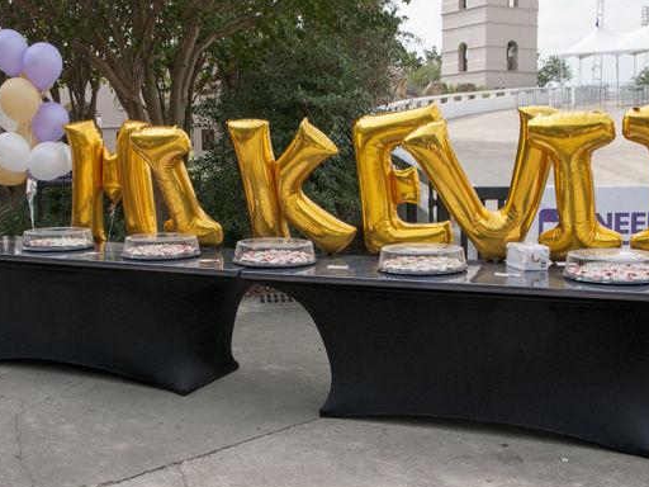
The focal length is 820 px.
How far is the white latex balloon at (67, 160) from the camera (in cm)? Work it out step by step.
Edges: (62, 142), (69, 173)
True span ≈ 26.6 cm
Apparent span = sqrt((69 - 62)^2 + (173 - 142)^2) = 32 px
Depth = focal length * true span / apparent span = 820 * 26.6 / 32 = 681.6 cm
